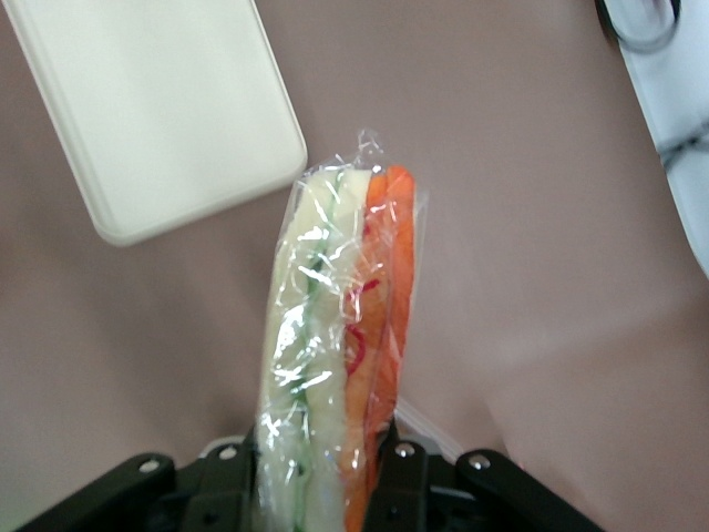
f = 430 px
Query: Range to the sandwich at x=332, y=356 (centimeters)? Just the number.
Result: 13.5
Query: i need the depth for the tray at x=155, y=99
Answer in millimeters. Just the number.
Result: 491
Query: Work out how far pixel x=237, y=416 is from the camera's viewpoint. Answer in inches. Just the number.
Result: 20.5
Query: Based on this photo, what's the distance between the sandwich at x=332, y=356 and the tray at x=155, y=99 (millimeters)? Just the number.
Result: 477
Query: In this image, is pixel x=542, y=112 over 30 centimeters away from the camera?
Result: yep
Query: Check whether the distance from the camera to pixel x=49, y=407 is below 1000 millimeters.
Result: yep
